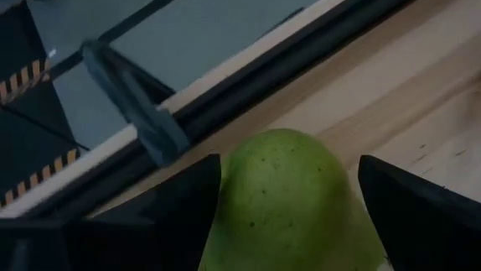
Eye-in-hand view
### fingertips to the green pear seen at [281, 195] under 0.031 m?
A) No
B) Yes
B

